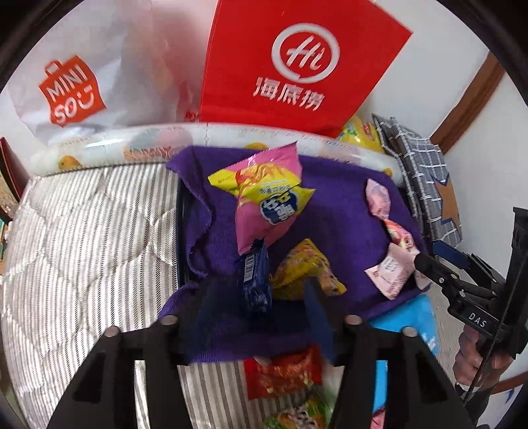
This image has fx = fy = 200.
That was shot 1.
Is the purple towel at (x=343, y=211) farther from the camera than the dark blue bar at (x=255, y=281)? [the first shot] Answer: yes
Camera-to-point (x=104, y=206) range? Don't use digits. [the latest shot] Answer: one hundred eighty millimetres
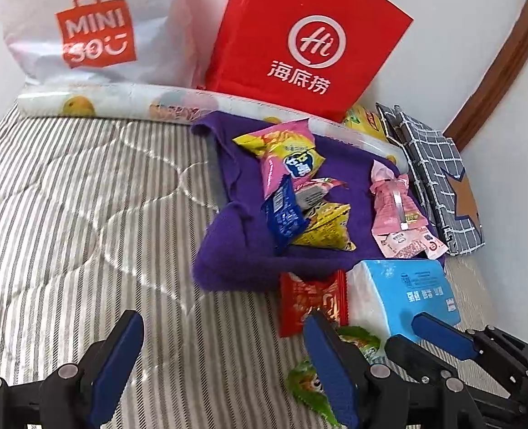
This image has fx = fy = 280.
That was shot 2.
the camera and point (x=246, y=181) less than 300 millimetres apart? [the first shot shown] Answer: yes
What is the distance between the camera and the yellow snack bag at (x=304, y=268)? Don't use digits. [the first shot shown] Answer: one hundred sixty-three millimetres
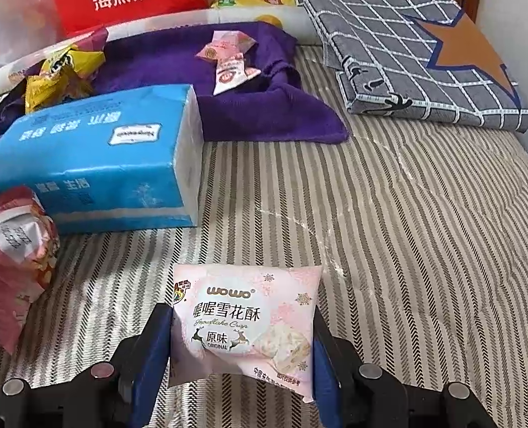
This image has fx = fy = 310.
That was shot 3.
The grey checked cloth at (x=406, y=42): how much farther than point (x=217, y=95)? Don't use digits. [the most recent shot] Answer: ninety-six millimetres
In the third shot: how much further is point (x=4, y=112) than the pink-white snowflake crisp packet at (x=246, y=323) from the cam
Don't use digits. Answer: one hundred sixty-seven millimetres
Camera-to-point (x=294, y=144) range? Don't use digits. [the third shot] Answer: two hundred thirty-three millimetres
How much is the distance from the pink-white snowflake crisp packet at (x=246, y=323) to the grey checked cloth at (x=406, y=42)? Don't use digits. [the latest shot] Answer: three hundred seventy millimetres
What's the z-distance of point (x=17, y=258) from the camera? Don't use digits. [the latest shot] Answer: one hundred fourteen millimetres
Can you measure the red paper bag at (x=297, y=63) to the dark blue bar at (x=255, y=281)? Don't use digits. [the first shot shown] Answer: two hundred forty-six millimetres
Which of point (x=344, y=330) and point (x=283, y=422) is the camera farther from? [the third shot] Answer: point (x=344, y=330)
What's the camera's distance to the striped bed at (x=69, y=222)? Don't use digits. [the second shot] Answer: two hundred three millimetres
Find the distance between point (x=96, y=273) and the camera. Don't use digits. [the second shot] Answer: one hundred eighty-eight millimetres
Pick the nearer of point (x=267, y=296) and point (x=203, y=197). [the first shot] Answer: point (x=267, y=296)
